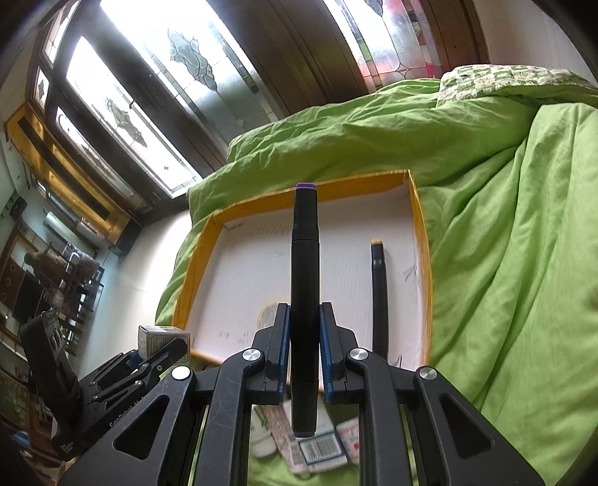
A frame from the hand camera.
| estimated width of the black purple-capped marker | 0.6 in |
